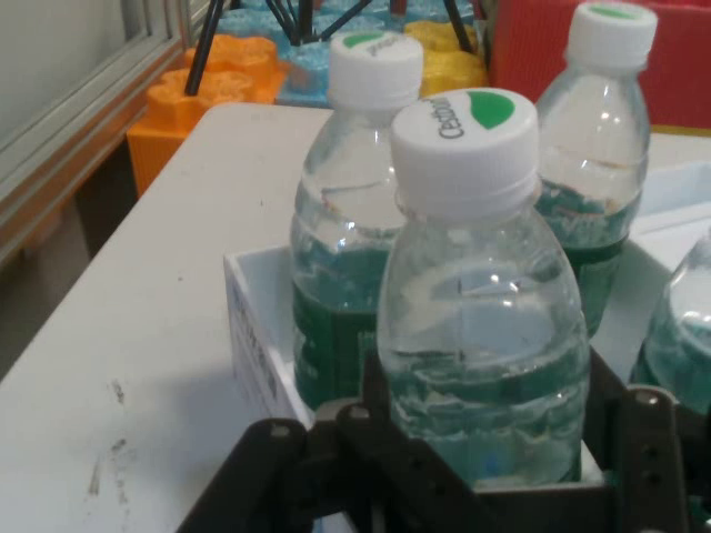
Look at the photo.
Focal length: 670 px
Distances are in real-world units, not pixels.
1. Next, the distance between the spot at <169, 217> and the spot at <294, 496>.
around 38.0 cm
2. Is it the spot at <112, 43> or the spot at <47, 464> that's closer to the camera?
the spot at <47, 464>
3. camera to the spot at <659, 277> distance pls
around 31.9 cm
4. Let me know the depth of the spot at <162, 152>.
around 80.1 cm
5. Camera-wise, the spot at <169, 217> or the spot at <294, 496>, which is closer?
the spot at <294, 496>
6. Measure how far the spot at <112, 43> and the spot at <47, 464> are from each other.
around 73.7 cm
